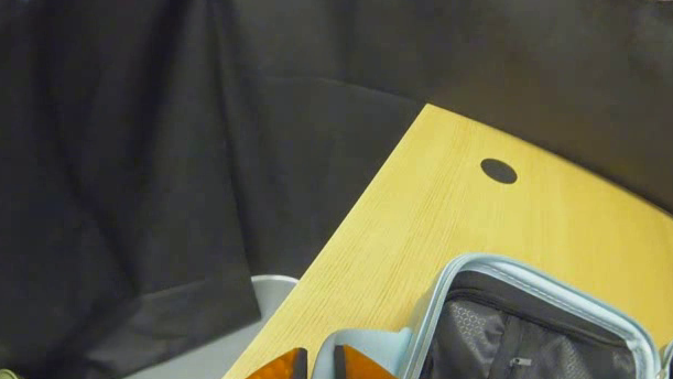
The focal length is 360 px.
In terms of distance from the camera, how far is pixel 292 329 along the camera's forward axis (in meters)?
0.242

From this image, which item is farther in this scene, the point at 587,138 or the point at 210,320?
the point at 210,320

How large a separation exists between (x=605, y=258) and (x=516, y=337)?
0.238 meters

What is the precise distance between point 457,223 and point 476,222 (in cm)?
2.4

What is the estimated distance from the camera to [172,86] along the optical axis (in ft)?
1.672

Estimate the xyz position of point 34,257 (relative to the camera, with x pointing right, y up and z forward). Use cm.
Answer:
(-49.3, -11.6, 40.9)

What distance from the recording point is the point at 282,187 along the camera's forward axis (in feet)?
2.576

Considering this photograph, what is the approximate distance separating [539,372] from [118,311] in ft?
2.578

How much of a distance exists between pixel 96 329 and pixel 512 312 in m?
0.791

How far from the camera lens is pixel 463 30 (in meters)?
0.452

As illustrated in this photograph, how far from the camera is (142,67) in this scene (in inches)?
17.44

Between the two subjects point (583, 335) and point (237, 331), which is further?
point (237, 331)

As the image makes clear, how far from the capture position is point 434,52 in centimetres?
49.9

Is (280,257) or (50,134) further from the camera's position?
(280,257)

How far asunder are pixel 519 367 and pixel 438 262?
13.7 cm

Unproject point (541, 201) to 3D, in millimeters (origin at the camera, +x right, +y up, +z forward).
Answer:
(271, -14, 411)

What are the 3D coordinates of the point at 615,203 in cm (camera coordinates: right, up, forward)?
(44.6, -1.6, 43.5)

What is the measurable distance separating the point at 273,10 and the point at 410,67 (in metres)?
0.249

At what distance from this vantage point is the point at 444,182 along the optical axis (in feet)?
1.360

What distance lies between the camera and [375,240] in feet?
1.073

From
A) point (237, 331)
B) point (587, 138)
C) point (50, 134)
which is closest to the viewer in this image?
point (50, 134)

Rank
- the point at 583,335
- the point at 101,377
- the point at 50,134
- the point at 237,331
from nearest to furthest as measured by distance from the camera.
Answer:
the point at 583,335, the point at 50,134, the point at 101,377, the point at 237,331

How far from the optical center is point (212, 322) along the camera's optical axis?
819 mm
